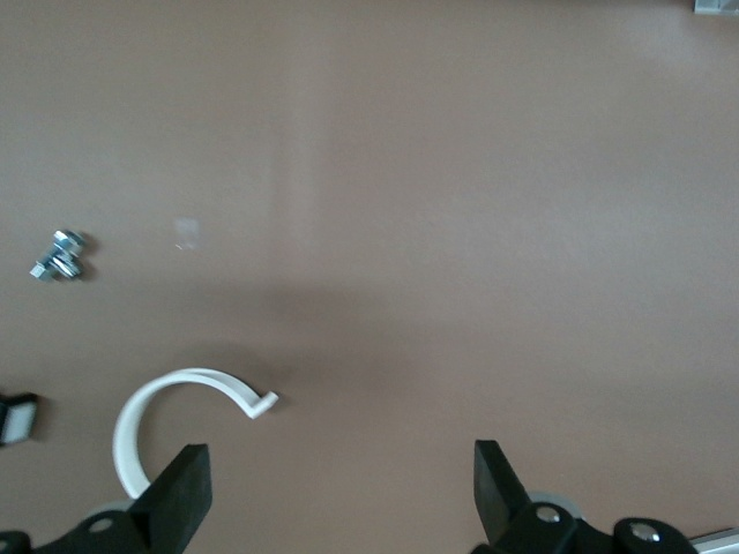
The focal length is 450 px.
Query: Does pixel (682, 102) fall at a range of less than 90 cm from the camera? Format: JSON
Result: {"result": true}
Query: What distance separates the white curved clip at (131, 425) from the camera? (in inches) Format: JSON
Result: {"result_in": 18.2}
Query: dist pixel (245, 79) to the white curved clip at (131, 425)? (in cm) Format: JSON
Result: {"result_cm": 37.5}
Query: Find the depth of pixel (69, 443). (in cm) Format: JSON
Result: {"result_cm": 47.9}
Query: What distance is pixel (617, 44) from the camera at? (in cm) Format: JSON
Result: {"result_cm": 42.5}
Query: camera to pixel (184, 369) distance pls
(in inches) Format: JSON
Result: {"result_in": 18.4}
